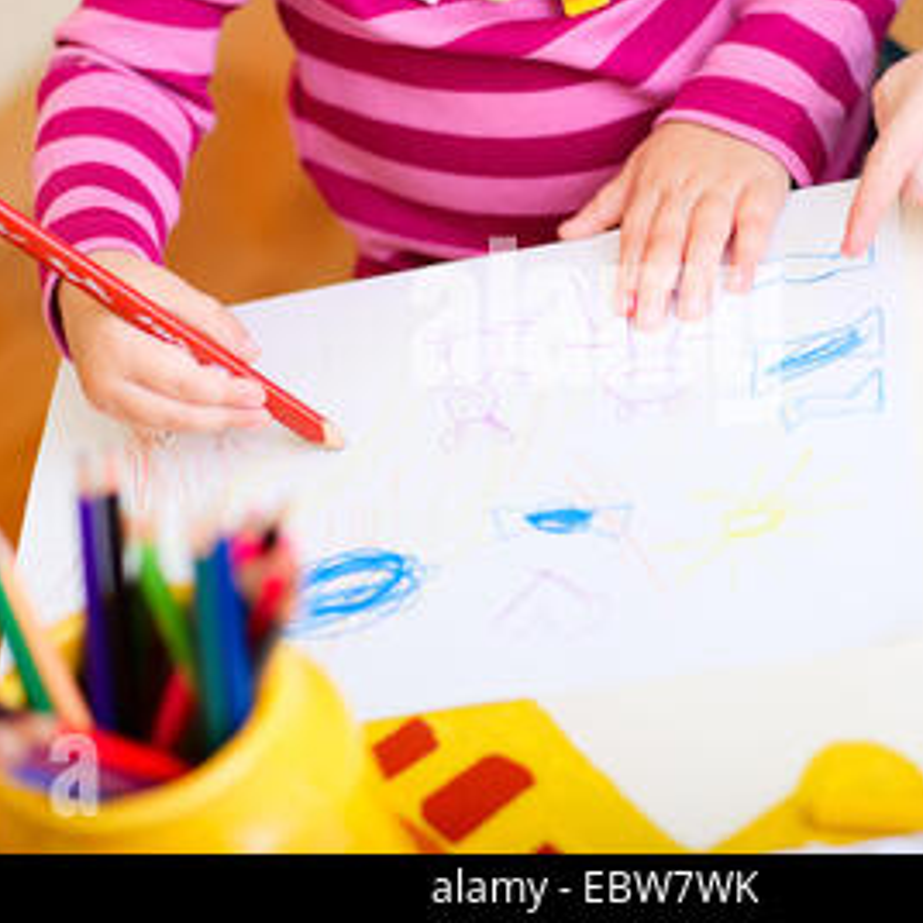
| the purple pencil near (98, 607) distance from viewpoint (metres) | 0.587 |
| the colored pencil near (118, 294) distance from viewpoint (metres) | 0.785 |
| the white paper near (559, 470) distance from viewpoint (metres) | 0.806 |
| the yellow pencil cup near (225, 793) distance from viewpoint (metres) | 0.567 |
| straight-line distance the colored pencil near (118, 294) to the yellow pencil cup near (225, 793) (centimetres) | 26.1 |
